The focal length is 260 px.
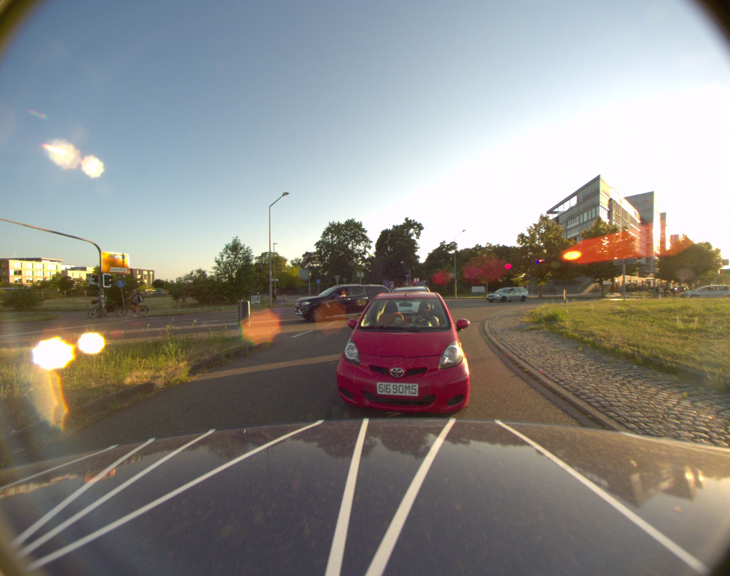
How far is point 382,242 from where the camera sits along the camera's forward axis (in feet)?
180

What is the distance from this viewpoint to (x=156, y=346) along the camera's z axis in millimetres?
7191

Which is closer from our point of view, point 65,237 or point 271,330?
point 271,330

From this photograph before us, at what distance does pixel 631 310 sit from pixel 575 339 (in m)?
8.31

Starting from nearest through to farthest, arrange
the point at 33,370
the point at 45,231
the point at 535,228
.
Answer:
the point at 33,370
the point at 45,231
the point at 535,228

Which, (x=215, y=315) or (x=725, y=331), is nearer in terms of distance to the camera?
(x=725, y=331)

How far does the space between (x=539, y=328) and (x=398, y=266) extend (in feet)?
142

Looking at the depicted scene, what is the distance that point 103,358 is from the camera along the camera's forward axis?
19.2ft

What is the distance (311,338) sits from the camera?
886 centimetres

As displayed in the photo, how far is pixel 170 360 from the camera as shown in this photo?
16.8 ft

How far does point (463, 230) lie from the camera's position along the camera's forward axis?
126ft

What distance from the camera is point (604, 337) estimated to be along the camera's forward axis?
263 inches

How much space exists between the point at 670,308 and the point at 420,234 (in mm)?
41095

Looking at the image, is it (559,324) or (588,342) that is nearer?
(588,342)

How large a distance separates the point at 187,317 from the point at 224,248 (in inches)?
551

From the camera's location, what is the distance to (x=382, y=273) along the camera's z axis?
52289mm

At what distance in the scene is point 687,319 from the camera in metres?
8.99

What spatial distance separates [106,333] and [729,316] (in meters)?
24.1

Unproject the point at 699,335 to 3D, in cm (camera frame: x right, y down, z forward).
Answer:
(820, 109, 631)

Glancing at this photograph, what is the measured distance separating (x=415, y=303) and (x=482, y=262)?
4085 cm

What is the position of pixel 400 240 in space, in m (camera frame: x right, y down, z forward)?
(6.70, -9.92, 50.55)

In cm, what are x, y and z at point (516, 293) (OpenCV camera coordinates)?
(1472, 25, 2521)

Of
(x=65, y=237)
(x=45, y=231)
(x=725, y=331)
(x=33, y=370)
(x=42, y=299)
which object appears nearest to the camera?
(x=33, y=370)
